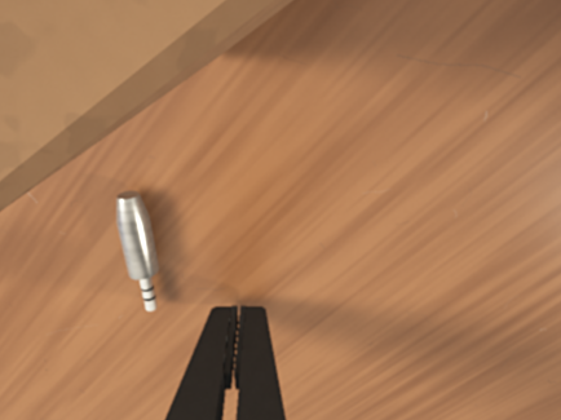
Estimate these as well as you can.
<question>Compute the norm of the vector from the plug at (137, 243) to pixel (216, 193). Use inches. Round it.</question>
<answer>1</answer>
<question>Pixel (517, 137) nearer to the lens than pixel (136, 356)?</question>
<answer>Yes</answer>
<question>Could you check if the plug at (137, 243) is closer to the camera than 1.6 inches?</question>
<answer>No</answer>
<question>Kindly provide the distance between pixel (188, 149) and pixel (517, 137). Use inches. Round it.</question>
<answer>3</answer>
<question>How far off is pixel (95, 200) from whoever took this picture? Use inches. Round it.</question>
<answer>4</answer>
